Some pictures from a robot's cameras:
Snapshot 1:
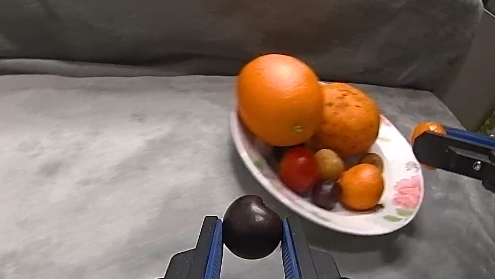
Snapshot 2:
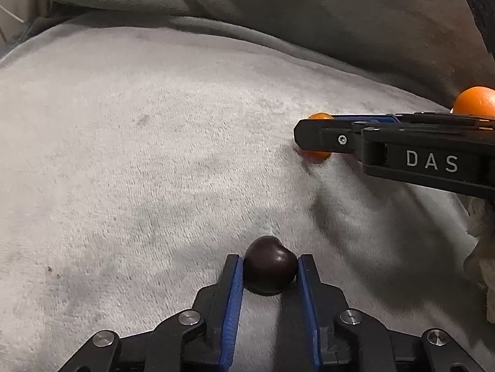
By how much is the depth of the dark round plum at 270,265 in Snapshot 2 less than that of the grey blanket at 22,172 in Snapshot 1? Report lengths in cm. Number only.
7.5
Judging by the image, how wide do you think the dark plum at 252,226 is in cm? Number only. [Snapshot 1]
2.3
